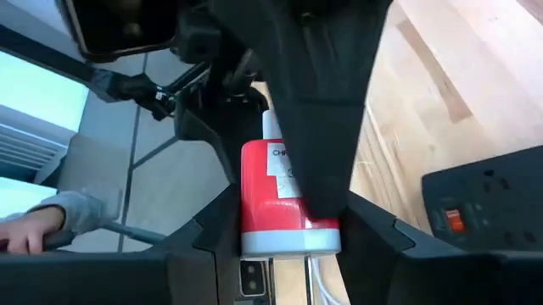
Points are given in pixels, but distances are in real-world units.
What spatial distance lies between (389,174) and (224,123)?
233mm

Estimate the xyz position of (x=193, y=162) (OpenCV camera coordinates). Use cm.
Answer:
(-56.7, 7.8, 204.4)

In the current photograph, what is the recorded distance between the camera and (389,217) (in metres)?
0.076

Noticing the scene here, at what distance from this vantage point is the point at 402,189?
1.008 ft

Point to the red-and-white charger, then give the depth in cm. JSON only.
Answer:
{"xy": [284, 203], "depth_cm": 8.8}

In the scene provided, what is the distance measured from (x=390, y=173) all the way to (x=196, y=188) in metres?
1.727

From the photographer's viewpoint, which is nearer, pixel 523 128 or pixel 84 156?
pixel 523 128

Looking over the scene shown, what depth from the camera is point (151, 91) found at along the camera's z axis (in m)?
0.653

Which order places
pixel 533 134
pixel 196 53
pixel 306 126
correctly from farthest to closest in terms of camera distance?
pixel 533 134 → pixel 196 53 → pixel 306 126

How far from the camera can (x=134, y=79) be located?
61.3 centimetres

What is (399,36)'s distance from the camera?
37.7cm

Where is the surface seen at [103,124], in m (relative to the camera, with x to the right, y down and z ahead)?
(-2.137, -0.354, 3.519)

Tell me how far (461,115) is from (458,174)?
0.260ft

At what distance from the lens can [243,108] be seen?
0.578 ft

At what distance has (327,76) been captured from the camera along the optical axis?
0.087 metres

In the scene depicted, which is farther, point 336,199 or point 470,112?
point 470,112

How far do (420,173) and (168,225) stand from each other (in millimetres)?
1938

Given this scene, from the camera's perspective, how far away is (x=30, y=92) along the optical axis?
135.17 inches
